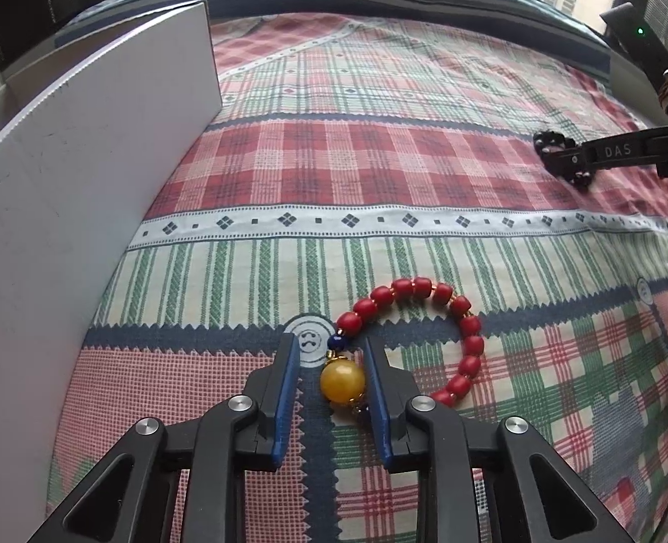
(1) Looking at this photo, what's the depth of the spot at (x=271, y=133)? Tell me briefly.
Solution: The spot at (x=271, y=133) sits about 19.8 centimetres away.
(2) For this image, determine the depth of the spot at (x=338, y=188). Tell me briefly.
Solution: The depth is 17.5 centimetres.
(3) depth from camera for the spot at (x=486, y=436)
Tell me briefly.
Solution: The spot at (x=486, y=436) sits about 6.9 centimetres away.
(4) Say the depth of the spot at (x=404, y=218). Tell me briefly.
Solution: The depth is 16.4 centimetres.
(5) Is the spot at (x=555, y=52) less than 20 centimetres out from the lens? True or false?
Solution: false
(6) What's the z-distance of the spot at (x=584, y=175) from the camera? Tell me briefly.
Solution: Its depth is about 19.3 centimetres.
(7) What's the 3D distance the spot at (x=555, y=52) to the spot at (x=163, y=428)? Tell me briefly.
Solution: About 77.7 centimetres.
